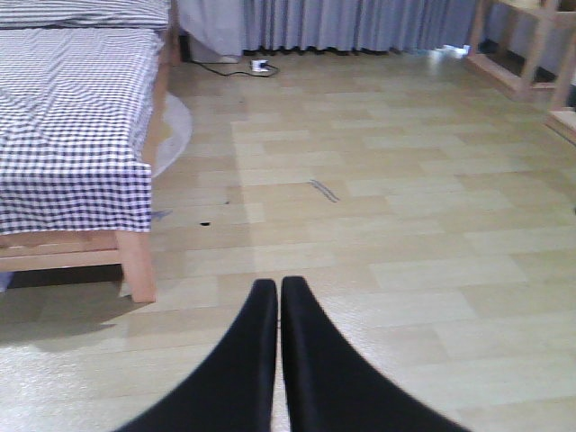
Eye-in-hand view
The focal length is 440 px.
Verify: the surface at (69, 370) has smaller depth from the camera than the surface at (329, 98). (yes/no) yes
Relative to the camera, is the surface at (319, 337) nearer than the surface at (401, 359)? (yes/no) yes
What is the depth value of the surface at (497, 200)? 73 inches
